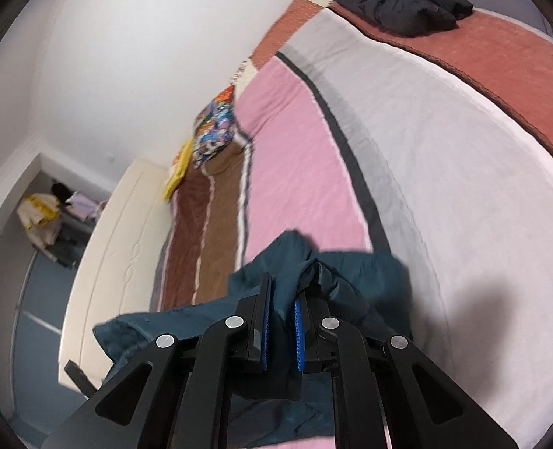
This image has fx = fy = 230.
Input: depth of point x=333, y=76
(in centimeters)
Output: 66.5 cm from the camera.
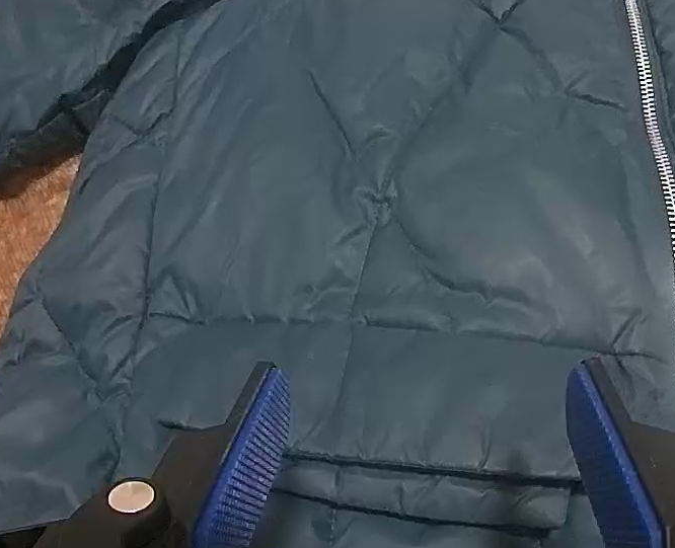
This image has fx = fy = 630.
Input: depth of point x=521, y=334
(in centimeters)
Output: 19.0 cm from the camera.
